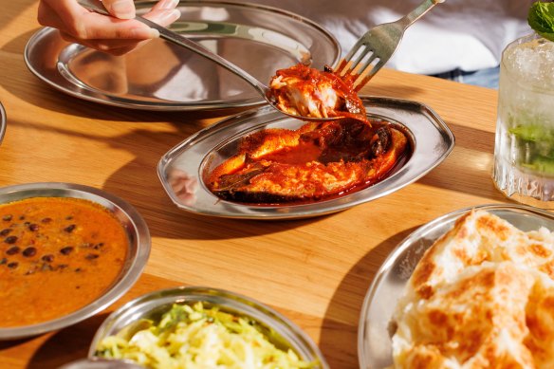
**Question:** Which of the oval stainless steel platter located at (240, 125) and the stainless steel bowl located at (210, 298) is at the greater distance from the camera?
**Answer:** The farther one is the oval stainless steel platter.

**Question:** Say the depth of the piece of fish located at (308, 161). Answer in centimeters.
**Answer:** Estimated at 80.1 centimeters.

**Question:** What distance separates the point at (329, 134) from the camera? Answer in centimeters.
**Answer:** The camera is 82.4 centimeters from the point at (329, 134).

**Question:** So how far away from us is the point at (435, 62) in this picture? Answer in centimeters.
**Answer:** Maybe 107.9 centimeters.

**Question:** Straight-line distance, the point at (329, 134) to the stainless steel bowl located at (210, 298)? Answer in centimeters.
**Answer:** approx 21.3 centimeters

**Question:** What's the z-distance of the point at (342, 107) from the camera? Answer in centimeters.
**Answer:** Somewhere near 81.1 centimeters.

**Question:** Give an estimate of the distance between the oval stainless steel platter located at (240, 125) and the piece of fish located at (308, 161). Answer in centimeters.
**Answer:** Approximately 7.2 centimeters.

